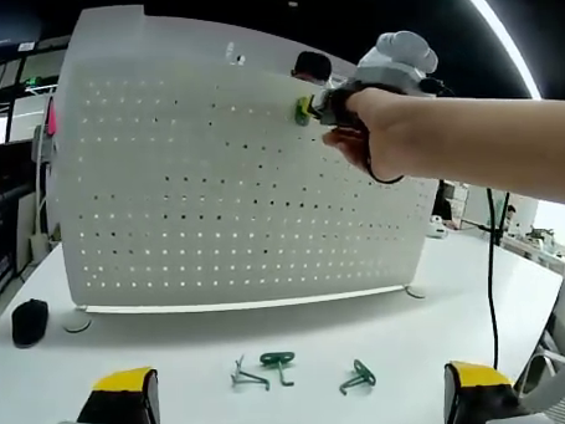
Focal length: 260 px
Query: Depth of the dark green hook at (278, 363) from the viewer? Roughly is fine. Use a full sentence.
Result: The camera's distance to the dark green hook at (278, 363) comes out to 29 centimetres.
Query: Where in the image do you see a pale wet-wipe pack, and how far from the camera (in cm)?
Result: I can't see the pale wet-wipe pack here.
